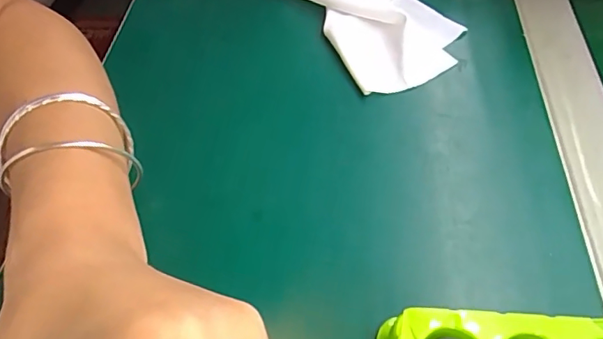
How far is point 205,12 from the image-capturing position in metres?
0.398

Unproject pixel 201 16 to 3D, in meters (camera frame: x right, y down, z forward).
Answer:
(-0.081, -0.124, 0.397)

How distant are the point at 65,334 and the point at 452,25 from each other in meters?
0.309

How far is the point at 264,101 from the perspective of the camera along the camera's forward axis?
1.103ft

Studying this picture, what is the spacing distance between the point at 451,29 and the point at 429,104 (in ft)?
0.245

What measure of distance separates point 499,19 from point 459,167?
0.475 feet

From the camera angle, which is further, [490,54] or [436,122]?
[490,54]

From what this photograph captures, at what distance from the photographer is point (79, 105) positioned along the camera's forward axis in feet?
0.810

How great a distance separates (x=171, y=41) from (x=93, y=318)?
0.288 meters

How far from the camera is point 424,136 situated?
0.970 ft

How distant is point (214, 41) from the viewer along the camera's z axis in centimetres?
38.3

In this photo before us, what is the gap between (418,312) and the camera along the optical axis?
8.17 inches

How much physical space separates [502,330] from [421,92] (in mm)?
162

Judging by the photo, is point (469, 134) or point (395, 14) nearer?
point (469, 134)

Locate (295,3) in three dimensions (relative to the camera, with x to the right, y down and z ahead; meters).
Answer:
(-0.005, -0.130, 0.382)

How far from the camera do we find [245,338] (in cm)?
13.6

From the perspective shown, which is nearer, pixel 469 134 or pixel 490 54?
pixel 469 134

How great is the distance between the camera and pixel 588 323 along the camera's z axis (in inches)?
8.00

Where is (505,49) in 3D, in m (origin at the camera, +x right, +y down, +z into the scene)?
(0.145, -0.085, 0.344)

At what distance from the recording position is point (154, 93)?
0.364m

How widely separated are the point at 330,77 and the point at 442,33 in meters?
0.087
